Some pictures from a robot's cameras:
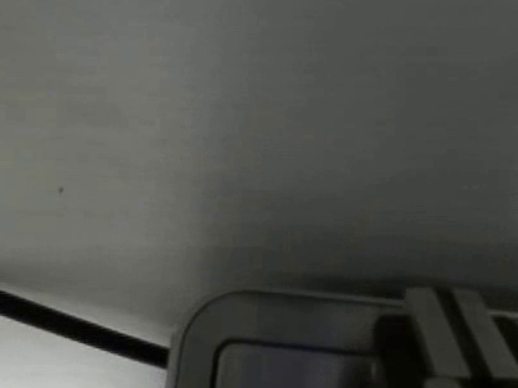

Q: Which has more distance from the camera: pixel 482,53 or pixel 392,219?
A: pixel 392,219
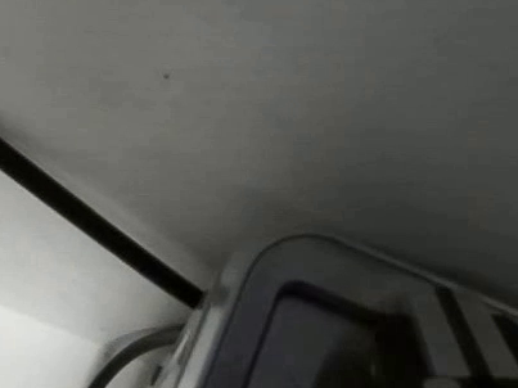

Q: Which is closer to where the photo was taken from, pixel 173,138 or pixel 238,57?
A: pixel 238,57
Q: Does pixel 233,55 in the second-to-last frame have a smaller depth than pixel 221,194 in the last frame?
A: Yes.
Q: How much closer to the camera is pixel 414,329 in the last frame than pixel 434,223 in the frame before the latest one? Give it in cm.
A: 2.8
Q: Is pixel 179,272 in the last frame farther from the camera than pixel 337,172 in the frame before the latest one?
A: Yes.
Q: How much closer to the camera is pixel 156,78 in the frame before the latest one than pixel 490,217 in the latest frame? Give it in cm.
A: 3.6
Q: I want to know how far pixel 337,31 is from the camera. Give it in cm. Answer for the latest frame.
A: 13.8
